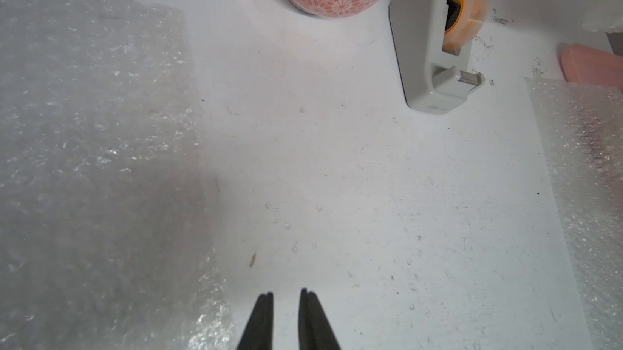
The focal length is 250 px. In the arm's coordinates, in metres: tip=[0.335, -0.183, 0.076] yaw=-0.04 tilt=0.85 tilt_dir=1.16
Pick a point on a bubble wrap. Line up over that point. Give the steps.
Bubble wrap: at (74, 282)
Spot straight below the gripper: (247, 284)
Error right in the picture: about -0.084 m
Error up in the picture: about 0.005 m
Picture right, in the arm's axes = (cos(yaw), sin(yaw)) = (cos(-0.04), sin(-0.04)) = (0.999, -0.040)
Picture up, in the arm's axes = (-sin(yaw), cos(yaw)) = (0.040, 0.999)
Move = error right * picture right + error up * picture up = -0.084 * (0.999, -0.040) + 0.005 * (0.040, 0.999) = (-0.084, 0.008) m
Target = tip + move = (0.335, -0.183) + (-0.084, 0.008) = (0.251, -0.175) m
Distance to move = sqrt((-0.084)^2 + 0.008^2) = 0.084 m
Lined up already (within 0.02 m)? 0.084 >= 0.02, so no
